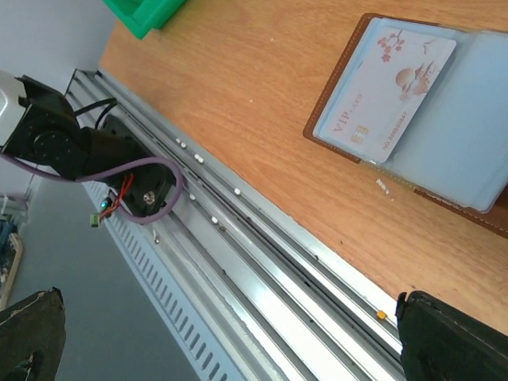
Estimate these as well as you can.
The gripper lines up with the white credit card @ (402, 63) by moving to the right.
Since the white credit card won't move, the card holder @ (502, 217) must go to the left in the image to meet it.
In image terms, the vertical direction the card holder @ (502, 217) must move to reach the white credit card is up.
